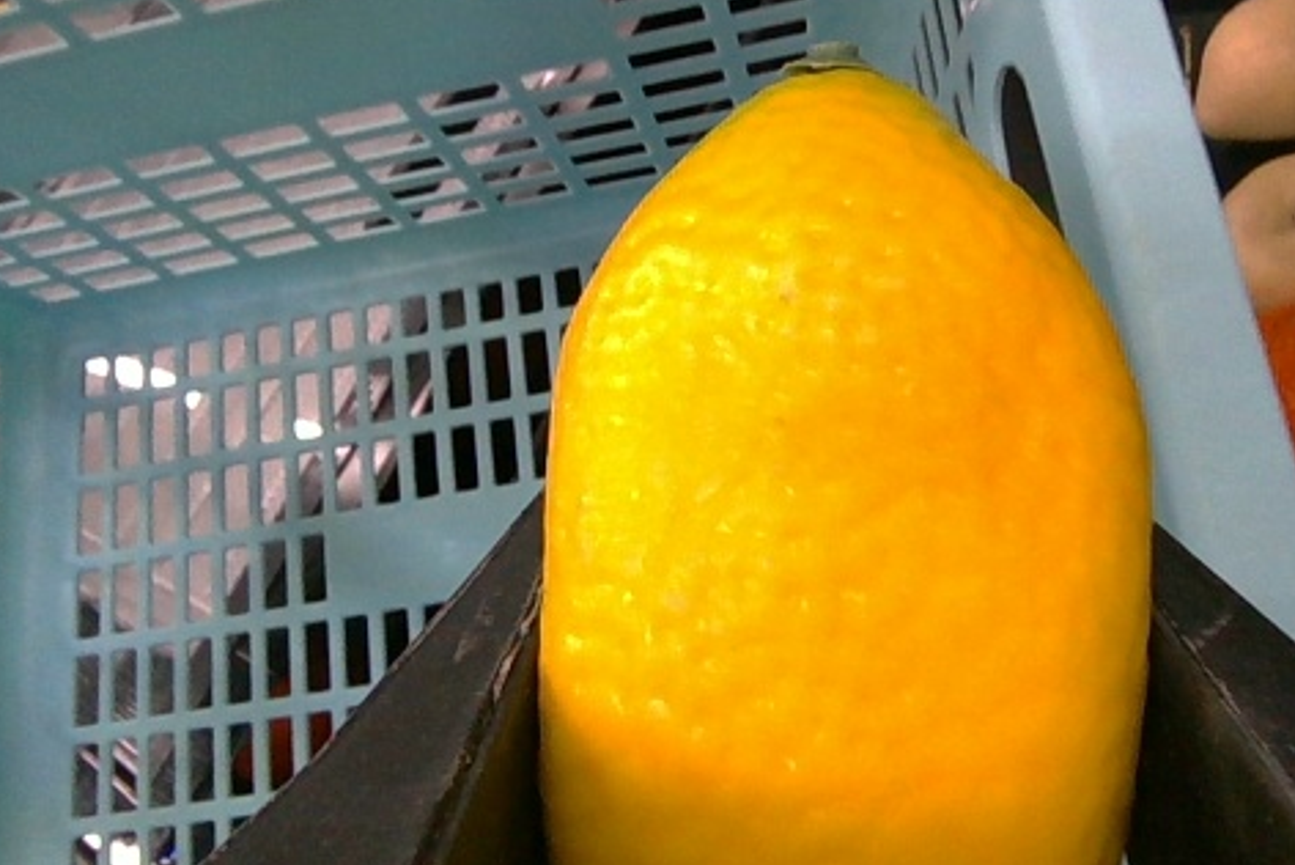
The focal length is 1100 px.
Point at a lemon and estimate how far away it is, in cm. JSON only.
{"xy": [840, 432], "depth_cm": 7.1}
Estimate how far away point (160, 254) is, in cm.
35.8
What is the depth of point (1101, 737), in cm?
7.2
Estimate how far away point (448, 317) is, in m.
0.369
